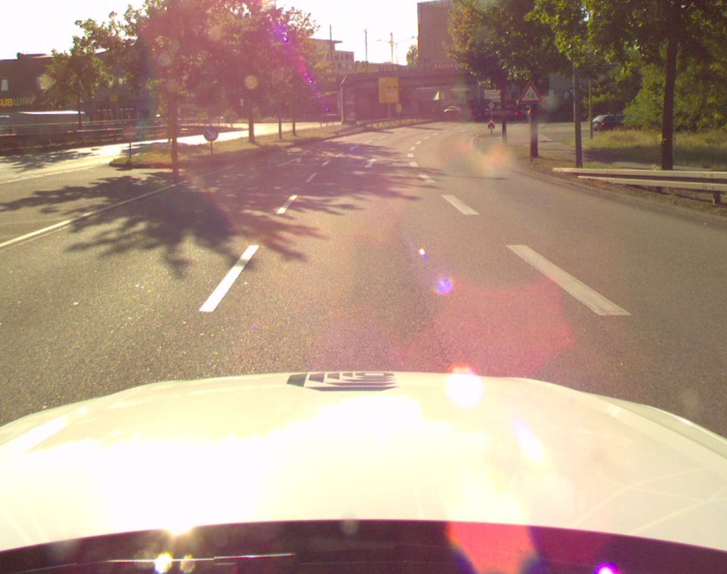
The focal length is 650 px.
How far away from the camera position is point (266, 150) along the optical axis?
97.5ft

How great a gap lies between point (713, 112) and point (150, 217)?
25.6 m

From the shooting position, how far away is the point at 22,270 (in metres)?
6.91

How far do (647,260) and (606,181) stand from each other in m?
8.24

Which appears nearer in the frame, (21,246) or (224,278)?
(224,278)

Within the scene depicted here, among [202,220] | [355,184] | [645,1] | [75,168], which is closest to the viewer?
[202,220]

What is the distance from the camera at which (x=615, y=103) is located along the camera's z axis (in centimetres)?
6616

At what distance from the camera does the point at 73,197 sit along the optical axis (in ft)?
44.1

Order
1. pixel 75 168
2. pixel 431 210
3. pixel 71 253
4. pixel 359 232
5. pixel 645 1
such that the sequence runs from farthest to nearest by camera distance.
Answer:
pixel 75 168 → pixel 645 1 → pixel 431 210 → pixel 359 232 → pixel 71 253

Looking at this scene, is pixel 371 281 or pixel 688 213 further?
pixel 688 213

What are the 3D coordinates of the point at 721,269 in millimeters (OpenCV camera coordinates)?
(3631, -214, 6990)

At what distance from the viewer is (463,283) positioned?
6.50 meters

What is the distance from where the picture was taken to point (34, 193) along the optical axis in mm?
14198

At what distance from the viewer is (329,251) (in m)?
8.10

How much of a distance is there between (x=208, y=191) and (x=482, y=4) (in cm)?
1439

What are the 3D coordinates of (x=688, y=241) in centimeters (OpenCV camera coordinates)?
(414, -61, 867)

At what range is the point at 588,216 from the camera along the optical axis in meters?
10.9

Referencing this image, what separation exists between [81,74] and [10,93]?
22.3 metres

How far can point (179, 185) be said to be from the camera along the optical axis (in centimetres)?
1572

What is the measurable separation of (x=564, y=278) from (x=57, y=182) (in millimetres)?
14342

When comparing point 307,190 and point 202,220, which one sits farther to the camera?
point 307,190

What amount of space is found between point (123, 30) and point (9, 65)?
124ft

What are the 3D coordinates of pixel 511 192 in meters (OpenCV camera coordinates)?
(3.28, -2.09, 14.70)
